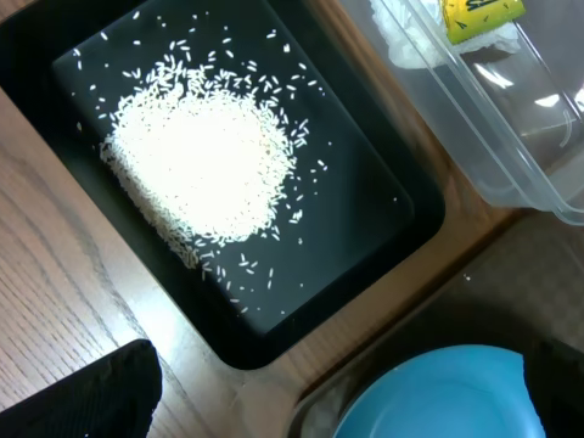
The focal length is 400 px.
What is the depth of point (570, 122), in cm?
32.8
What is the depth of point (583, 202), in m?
0.24
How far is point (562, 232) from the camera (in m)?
0.33
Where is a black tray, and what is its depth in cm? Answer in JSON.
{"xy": [376, 211], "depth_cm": 30.9}
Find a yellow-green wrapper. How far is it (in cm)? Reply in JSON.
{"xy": [473, 17], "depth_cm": 27.8}
